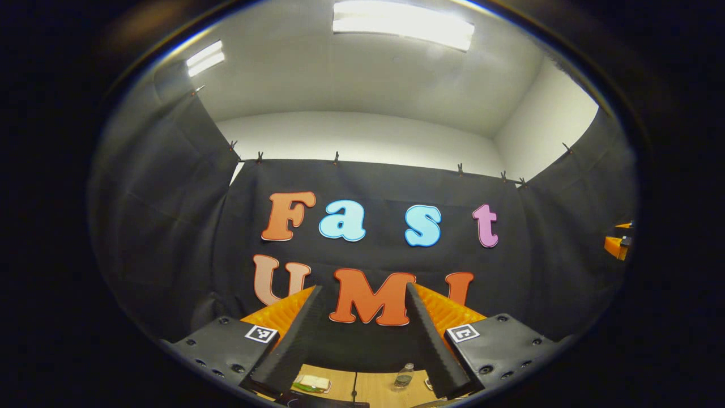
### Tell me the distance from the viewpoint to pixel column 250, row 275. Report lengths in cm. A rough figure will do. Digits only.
63

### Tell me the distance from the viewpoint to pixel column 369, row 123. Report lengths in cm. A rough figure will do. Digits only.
137

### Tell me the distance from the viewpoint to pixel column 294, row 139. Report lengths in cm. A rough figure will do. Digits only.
125

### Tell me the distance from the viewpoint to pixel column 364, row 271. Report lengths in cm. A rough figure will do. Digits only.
61

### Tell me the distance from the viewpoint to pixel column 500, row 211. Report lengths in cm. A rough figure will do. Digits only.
72

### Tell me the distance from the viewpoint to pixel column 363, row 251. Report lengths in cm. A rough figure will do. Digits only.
65

